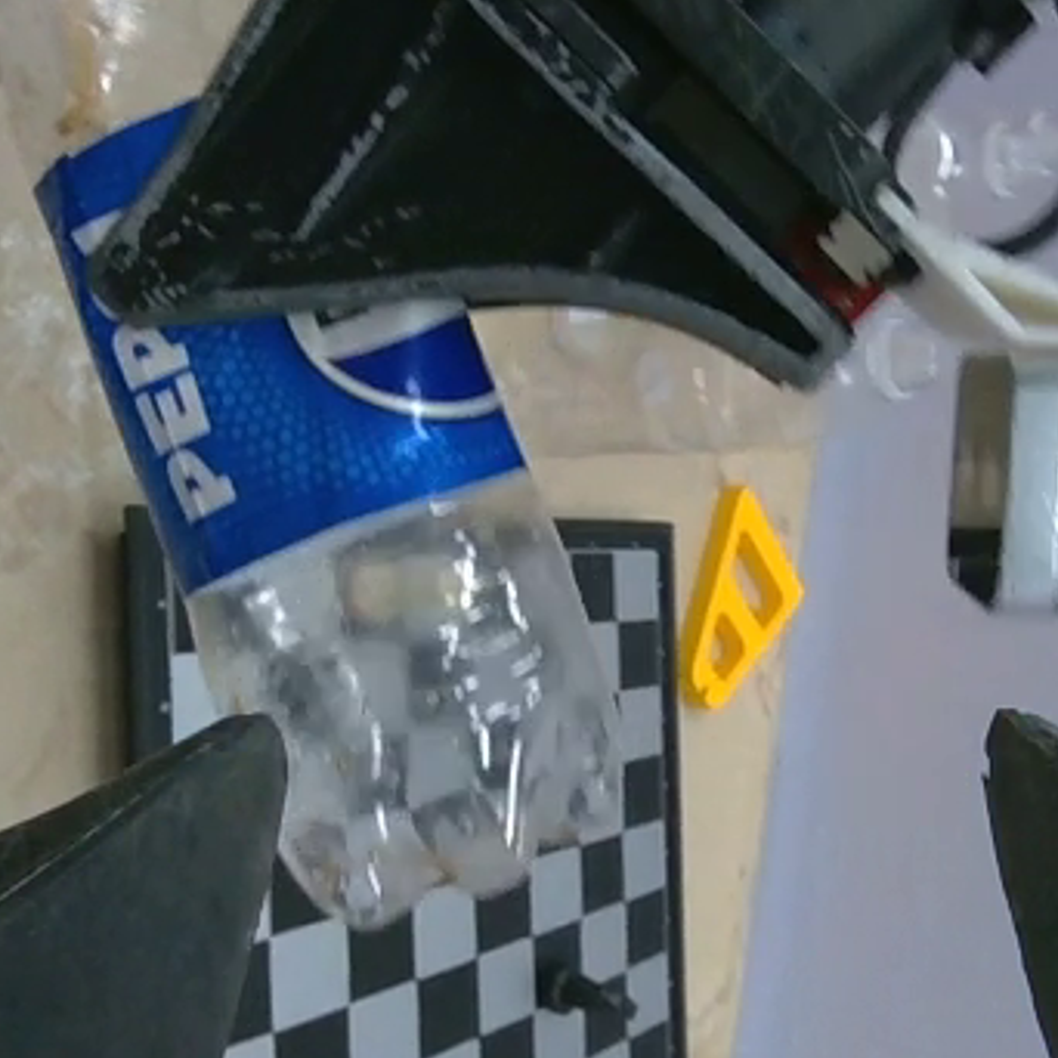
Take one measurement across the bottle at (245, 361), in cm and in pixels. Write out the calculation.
Real size: about 5.4 cm
Edges: (114, 409), (402, 306)
Apparent size = sqrt((402 - 114)^2 + (409 - 306)^2) = 306 px
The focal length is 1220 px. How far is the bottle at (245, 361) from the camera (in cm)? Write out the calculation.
Distance = focal length * real size / apparent size = 1220 * 5.4 / 306 = 21.5 cm
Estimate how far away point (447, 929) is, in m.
0.520
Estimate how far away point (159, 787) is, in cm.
11.6
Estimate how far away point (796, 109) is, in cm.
17.6
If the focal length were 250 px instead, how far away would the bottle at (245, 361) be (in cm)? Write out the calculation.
Distance = focal length * real size / apparent size = 250 * 5.4 / 306 = 4.4 cm
